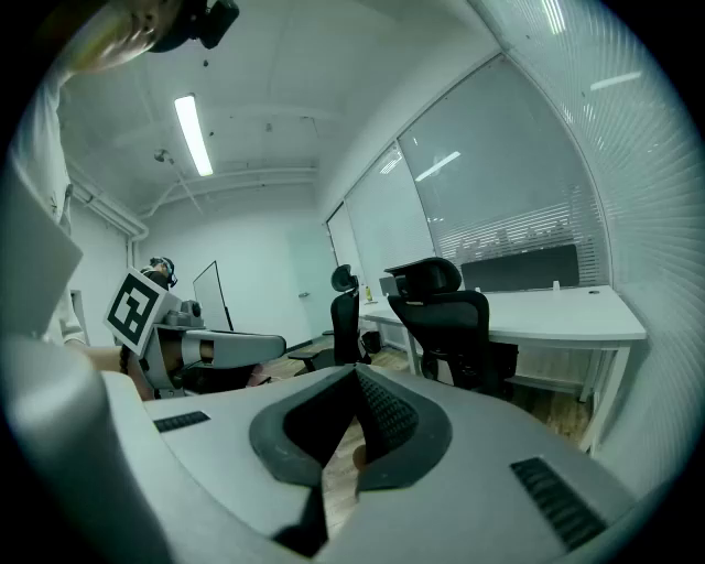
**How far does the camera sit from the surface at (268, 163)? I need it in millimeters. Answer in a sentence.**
The distance from the camera to the surface at (268, 163) is 2607 mm.

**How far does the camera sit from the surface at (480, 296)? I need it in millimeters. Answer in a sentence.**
The distance from the camera to the surface at (480, 296) is 486 mm.

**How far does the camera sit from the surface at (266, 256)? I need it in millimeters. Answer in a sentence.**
The distance from the camera to the surface at (266, 256) is 2944 mm.

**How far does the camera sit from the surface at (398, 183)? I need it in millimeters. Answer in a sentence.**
The distance from the camera to the surface at (398, 183) is 1582 mm.

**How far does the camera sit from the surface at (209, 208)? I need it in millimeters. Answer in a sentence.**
The distance from the camera to the surface at (209, 208) is 2512 mm.

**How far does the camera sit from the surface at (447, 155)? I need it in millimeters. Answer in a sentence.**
The distance from the camera to the surface at (447, 155) is 1059 mm.

